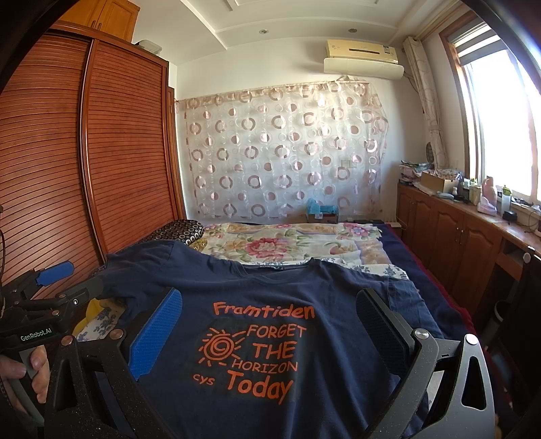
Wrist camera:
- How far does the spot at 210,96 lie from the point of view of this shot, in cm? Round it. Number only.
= 187
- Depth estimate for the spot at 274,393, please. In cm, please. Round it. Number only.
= 20
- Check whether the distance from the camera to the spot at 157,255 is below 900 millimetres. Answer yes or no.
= Yes.
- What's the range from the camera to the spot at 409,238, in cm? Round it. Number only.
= 174
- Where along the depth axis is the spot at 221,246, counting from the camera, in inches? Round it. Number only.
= 50
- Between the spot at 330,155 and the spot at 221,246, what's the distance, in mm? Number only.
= 1411
